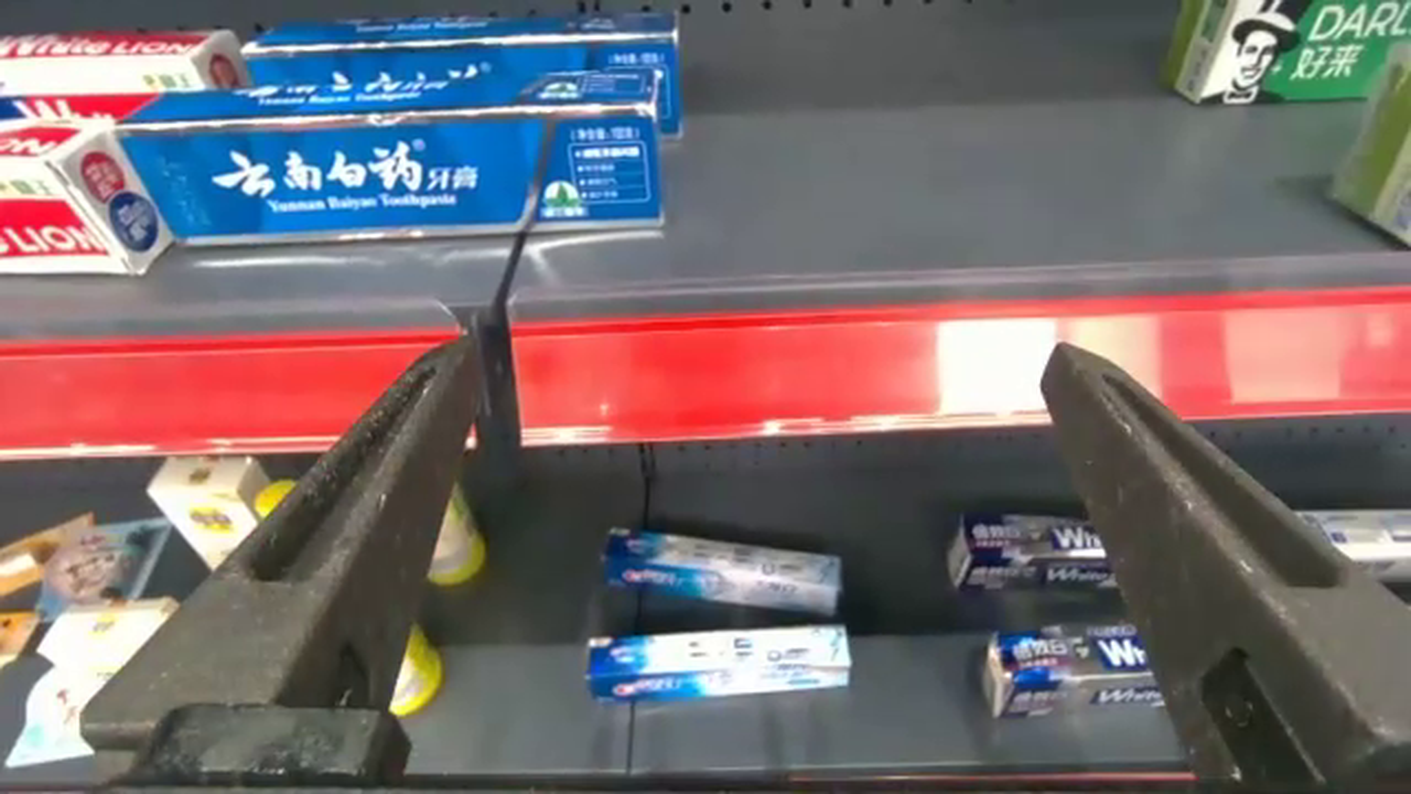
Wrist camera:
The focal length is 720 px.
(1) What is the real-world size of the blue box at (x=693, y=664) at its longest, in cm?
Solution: 20.1 cm
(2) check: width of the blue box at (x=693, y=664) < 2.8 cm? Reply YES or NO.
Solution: NO
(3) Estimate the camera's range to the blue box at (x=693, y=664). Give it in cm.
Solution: 55.2 cm
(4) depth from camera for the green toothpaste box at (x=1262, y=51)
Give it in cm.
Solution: 31.5 cm
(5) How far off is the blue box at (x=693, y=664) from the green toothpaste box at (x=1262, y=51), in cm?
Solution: 49.6 cm
